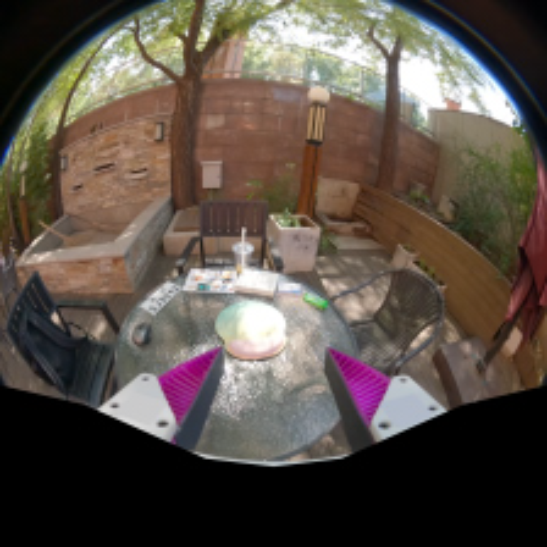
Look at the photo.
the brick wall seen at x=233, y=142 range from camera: 2.9 m
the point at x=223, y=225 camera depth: 1.4 m
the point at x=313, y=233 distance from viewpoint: 2.1 m
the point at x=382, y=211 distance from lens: 3.0 m
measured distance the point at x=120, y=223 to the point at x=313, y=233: 3.2 m
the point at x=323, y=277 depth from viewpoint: 2.3 m
